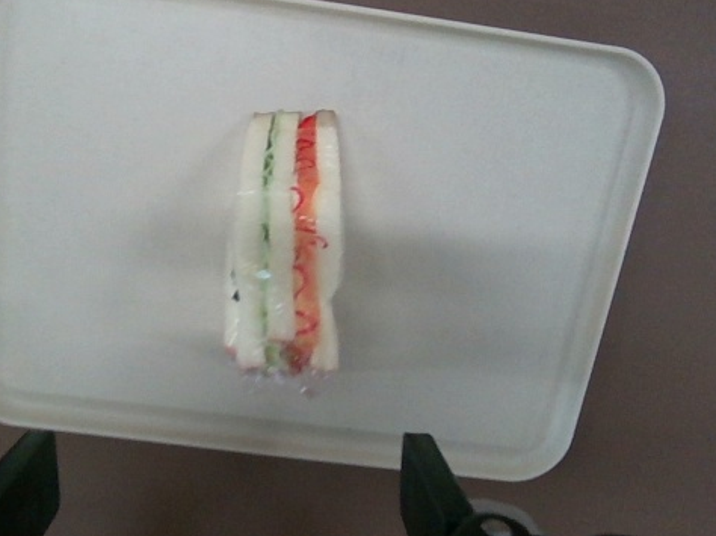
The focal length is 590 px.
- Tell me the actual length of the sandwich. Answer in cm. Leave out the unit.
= 13.1
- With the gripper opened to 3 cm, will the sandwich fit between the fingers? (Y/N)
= N
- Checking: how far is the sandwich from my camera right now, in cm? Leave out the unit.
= 27.1
